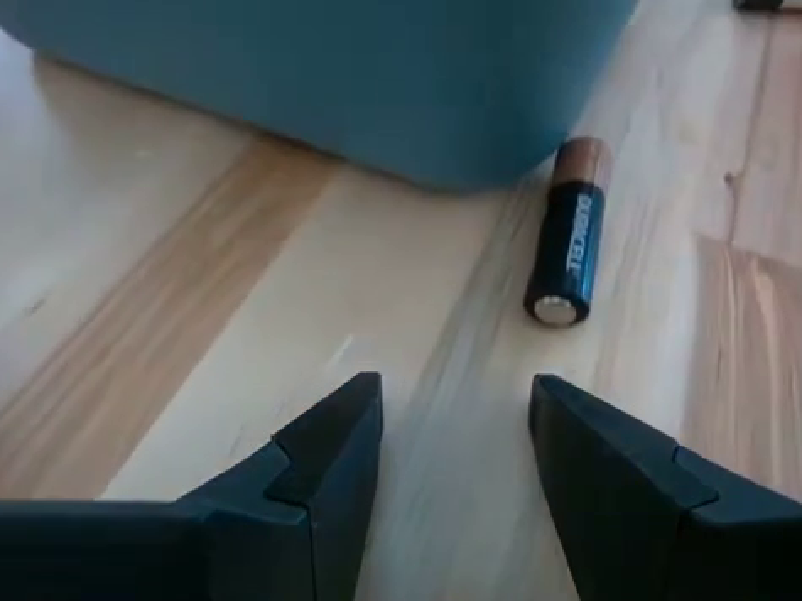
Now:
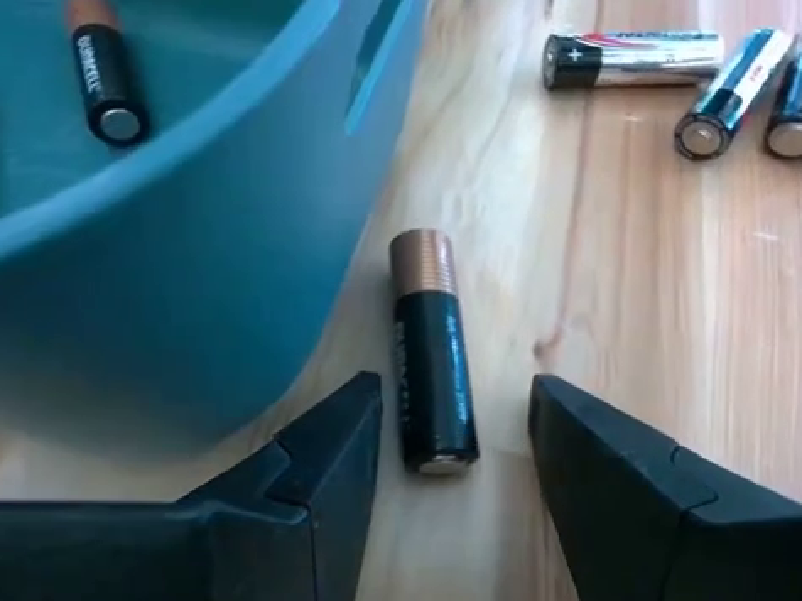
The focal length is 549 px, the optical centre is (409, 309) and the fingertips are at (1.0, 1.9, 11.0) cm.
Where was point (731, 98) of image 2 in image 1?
out of view
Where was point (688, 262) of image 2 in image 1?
out of view
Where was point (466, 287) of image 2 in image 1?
[670, 130]
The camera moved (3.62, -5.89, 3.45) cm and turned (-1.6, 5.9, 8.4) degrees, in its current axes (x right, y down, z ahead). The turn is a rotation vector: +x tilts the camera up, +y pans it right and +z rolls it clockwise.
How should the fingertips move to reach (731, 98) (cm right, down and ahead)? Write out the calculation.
Match in image 1: out of view, so can't triangulate
Estimated depth ≈ 14.2 cm
Right of the camera = (x - centre x) · depth / focal length = (731 - 409) · 14.2 / 549 = 8.3 cm
Down from the camera = (y - centre y) · depth / focal length = (98 - 309) · 14.2 / 549 = -5.5 cm
Offset = (right, down, depth) - fingertips = (8.3, -5.5, 14.2) - (1.0, 1.9, 11.0) = (7.3, -7.4, 3.2) cm
Would closing now pinch that exact spot? no
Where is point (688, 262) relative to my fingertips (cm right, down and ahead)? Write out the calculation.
Match in image 1: out of view, so can't triangulate
Estimated depth ≈ 13.1 cm
Right of the camera = (x - centre x) · depth / focal length = (688 - 409) · 13.1 / 549 = 6.7 cm
Down from the camera = (y - centre y) · depth / focal length = (262 - 309) · 13.1 / 549 = -1.1 cm
Offset = (right, down, depth) - fingertips = (6.7, -1.1, 13.1) - (1.0, 1.9, 11.0) = (5.7, -3.0, 2.1) cm
Would closing now pinch that exact spot? no
